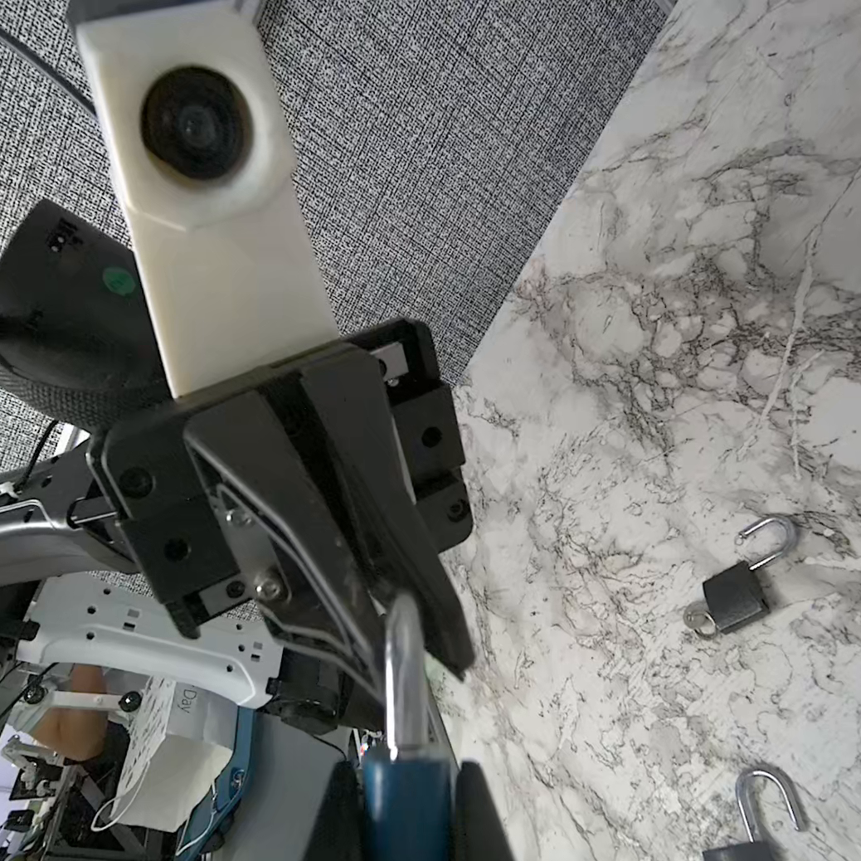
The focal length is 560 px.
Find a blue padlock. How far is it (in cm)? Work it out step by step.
Location: (411, 860)
Edges: (364, 793), (454, 793)
Apparent span = 454 - 364 = 90 px
Physical span ≈ 1.2 cm
Depth = focal length * physical span / apparent span = 560 * 1.2 / 90 = 7.5 cm
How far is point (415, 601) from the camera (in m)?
0.10
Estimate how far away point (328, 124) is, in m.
0.63
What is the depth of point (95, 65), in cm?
9.9
